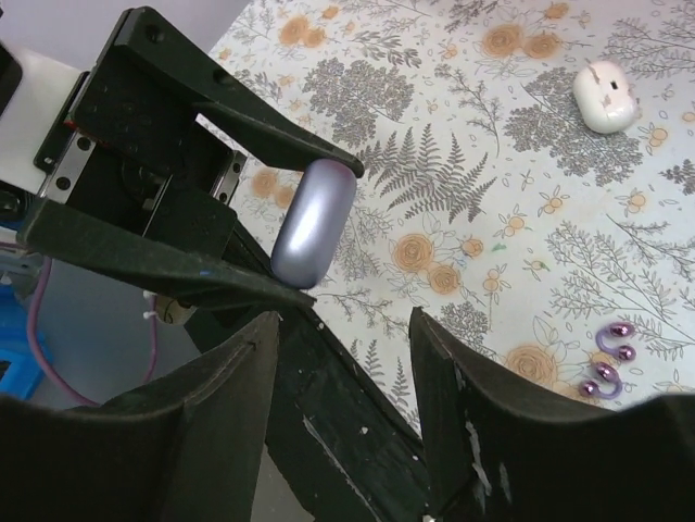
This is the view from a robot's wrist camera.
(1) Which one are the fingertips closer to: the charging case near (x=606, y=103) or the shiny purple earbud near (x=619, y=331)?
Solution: shiny purple earbud
